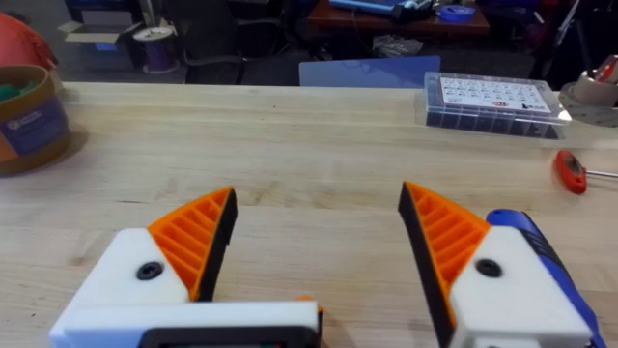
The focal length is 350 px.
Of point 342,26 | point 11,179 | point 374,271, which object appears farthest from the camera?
point 342,26

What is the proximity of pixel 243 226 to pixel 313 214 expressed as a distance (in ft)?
0.254

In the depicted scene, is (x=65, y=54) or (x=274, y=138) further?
(x=65, y=54)

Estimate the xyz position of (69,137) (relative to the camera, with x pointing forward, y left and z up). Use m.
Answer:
(0.501, 0.347, 0.044)

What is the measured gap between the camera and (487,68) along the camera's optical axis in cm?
275.6

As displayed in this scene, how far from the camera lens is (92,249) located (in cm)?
35.7

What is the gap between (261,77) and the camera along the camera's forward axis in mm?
1666

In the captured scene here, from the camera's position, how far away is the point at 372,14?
1.370 metres

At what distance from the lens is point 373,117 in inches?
22.03

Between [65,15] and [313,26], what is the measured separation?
334.1 cm

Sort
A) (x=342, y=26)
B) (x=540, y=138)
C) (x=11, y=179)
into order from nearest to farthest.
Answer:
(x=11, y=179) → (x=540, y=138) → (x=342, y=26)

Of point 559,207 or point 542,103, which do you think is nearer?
point 559,207

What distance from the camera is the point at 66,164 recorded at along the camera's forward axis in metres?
0.466

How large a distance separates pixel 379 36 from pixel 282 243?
51.08 inches

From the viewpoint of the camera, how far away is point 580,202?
41.0cm

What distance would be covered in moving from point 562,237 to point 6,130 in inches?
24.96

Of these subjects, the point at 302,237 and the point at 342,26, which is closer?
the point at 302,237

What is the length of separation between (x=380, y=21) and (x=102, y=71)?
7.822ft

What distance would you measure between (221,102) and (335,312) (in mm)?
414

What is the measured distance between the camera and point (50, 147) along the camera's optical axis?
18.35 inches

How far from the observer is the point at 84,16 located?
2.865 metres

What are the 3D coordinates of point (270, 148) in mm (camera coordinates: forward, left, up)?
(496, 60, 29)

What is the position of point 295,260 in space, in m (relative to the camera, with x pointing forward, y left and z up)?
(0.349, 0.017, -0.090)
